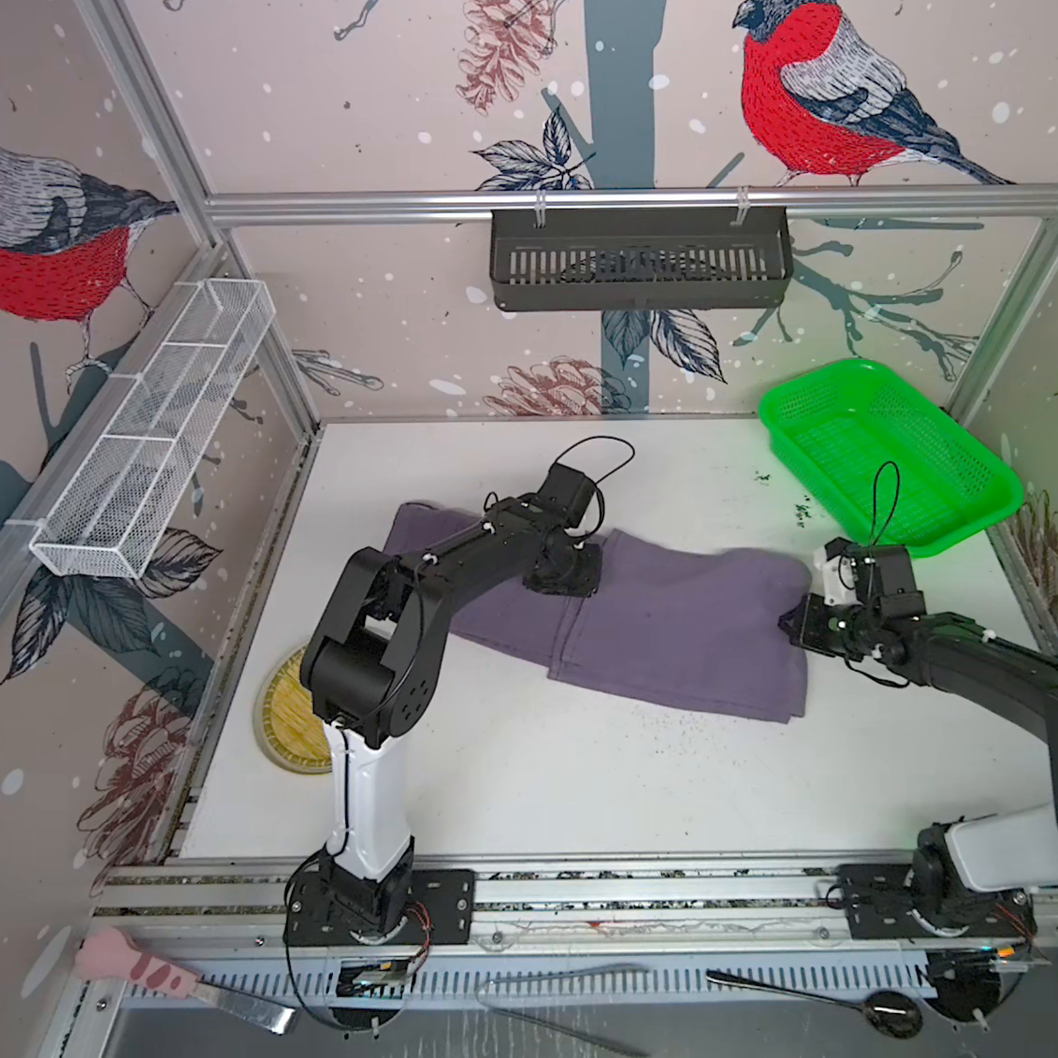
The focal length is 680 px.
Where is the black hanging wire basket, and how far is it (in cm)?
(542, 260), 97.3 cm
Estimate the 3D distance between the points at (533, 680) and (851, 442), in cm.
68.9
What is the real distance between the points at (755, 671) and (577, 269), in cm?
66.5
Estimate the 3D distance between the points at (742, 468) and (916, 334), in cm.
37.5
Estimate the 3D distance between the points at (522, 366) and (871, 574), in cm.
71.4
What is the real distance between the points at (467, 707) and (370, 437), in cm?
58.0
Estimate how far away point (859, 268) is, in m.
1.07
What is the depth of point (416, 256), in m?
1.06
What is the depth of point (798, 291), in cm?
109.4
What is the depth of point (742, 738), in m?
0.87
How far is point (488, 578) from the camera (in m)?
0.65
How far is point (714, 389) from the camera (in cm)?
126.4
